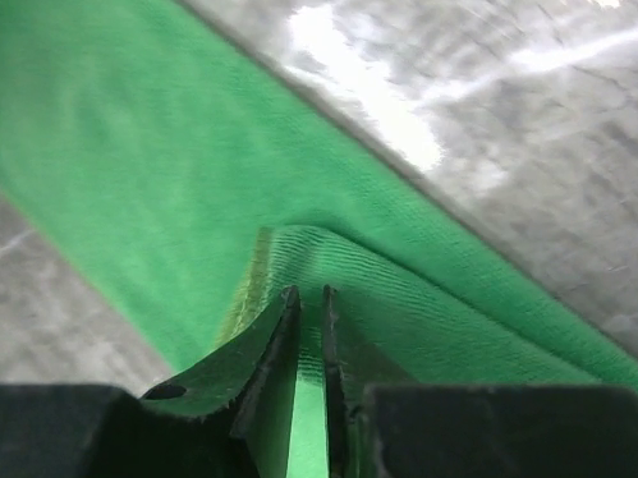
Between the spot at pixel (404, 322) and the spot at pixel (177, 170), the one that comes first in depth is the spot at pixel (404, 322).
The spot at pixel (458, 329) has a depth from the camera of 148 mm.
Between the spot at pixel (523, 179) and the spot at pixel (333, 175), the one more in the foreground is the spot at pixel (523, 179).
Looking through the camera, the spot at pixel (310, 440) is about 196 mm away.
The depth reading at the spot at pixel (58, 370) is 316 mm.
